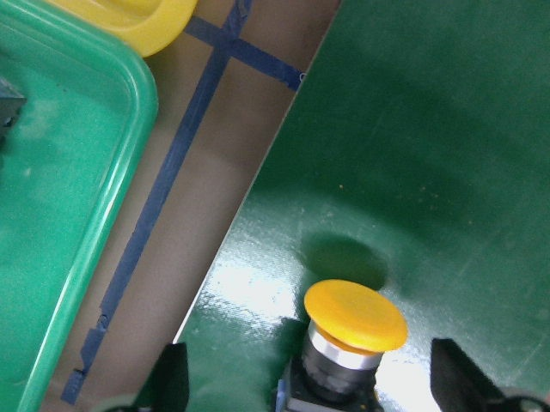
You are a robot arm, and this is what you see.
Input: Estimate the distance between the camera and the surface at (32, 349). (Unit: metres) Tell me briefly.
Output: About 0.251 m from the camera.
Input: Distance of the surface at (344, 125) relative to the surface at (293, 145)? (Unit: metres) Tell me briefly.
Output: 0.020 m or so.
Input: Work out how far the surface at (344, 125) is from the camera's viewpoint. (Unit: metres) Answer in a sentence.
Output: The surface at (344, 125) sits about 0.147 m away.
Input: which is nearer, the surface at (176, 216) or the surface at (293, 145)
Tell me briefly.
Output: the surface at (293, 145)
